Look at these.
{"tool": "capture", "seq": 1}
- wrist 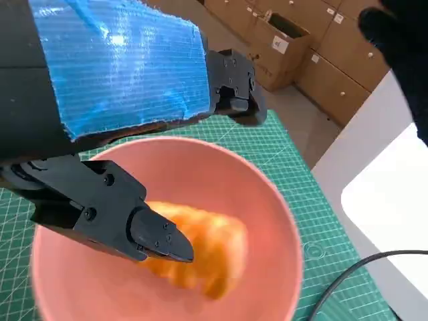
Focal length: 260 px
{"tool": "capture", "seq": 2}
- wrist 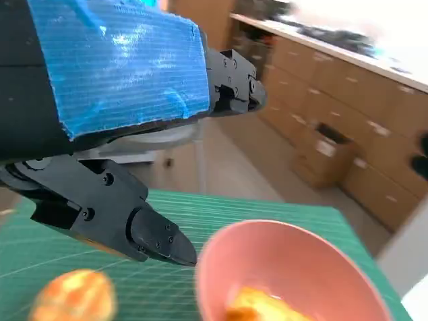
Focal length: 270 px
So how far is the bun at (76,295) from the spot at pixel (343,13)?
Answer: Approximately 262.6cm
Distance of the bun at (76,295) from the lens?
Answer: Approximately 26.5cm
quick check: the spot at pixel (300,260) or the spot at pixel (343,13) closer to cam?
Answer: The spot at pixel (300,260)
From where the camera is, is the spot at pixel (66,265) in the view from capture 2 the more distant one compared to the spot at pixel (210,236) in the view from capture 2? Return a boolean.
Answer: False
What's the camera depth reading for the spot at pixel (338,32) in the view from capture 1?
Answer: Approximately 150.4cm
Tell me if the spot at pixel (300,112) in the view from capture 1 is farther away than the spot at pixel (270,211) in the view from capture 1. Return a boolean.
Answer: True
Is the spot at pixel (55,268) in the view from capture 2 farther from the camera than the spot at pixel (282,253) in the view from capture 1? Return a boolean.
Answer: True
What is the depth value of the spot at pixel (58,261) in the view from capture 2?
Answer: Approximately 33.3cm
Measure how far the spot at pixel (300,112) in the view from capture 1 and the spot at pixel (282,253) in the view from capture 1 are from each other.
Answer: Approximately 161.9cm
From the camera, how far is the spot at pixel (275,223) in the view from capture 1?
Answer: Approximately 23.7cm
